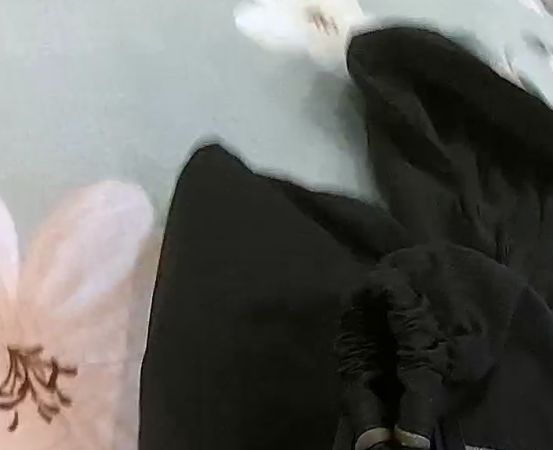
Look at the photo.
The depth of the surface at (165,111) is 11.3 in.
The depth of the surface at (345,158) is 13.2 in.
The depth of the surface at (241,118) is 12.3 in.
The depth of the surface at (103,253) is 8.9 in.
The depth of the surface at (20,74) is 10.1 in.
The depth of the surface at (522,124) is 14.1 in.
